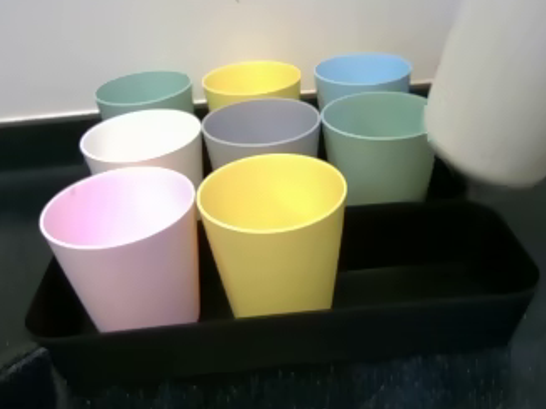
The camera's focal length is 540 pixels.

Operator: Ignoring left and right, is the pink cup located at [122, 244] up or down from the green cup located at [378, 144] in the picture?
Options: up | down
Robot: down
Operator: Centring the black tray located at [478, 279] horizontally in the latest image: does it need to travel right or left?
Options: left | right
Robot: left
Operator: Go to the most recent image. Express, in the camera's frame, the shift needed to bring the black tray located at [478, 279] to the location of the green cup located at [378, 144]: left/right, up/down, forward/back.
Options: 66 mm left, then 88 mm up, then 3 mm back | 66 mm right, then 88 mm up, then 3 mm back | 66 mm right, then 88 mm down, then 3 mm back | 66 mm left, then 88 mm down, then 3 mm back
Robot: 66 mm left, then 88 mm up, then 3 mm back
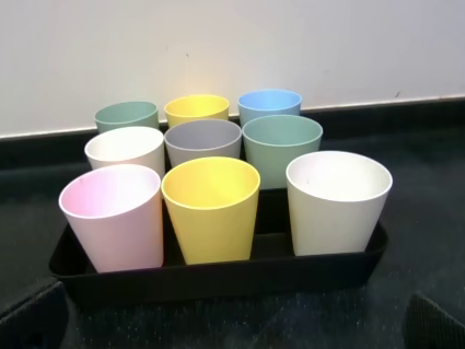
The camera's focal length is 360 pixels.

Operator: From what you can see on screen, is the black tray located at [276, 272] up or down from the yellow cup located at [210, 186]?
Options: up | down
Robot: down
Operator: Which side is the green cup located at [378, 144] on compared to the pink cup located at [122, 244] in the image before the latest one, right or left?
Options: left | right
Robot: right
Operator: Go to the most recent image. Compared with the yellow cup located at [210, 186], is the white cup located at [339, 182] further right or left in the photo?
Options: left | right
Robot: right
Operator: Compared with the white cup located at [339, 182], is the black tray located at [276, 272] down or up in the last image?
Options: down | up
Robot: down
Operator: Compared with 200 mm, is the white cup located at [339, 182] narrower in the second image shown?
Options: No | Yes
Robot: Yes
